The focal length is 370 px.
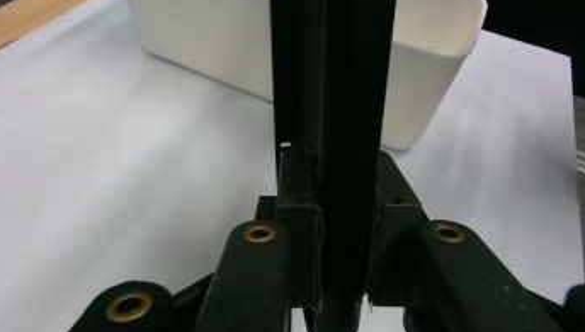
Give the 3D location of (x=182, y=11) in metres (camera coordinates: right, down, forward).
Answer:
(-0.083, -0.117, 0.279)

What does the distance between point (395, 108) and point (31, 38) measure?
0.343 metres

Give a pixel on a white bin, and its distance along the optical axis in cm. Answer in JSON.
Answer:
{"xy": [412, 53], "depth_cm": 21.6}

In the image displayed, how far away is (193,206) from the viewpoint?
0.247 m

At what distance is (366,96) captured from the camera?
0.065 m

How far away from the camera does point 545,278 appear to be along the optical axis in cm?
23.0

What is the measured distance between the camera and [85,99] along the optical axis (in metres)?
0.304

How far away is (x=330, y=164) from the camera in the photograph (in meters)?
0.072

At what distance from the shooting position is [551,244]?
0.809 ft

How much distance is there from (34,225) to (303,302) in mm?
226

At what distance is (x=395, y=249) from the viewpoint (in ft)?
0.242

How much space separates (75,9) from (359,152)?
16.93 inches

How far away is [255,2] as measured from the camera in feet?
0.796

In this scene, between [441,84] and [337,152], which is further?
[441,84]

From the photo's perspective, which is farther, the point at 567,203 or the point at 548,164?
the point at 548,164

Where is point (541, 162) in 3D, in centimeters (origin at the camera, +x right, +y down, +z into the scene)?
(20.2, -0.3, 29.4)

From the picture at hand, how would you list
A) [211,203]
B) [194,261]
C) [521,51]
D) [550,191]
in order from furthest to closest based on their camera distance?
[521,51]
[550,191]
[211,203]
[194,261]

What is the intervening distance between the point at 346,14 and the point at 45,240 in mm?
240
